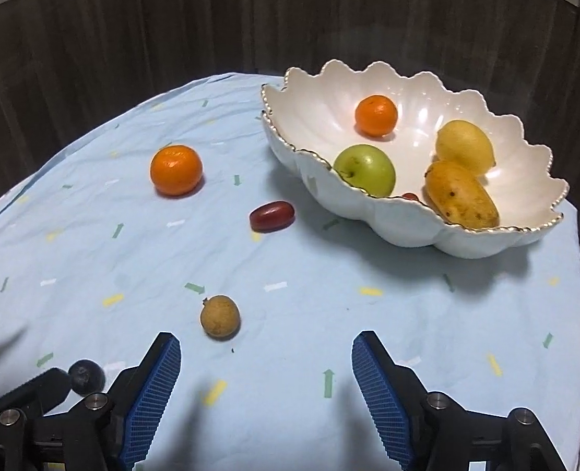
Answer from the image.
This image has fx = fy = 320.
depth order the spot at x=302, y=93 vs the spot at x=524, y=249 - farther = spot at x=302, y=93
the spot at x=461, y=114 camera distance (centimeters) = 32.3
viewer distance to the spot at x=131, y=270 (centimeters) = 20.4
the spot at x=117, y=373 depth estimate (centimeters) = 15.1
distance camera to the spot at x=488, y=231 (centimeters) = 15.5
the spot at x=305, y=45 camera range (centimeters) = 55.1
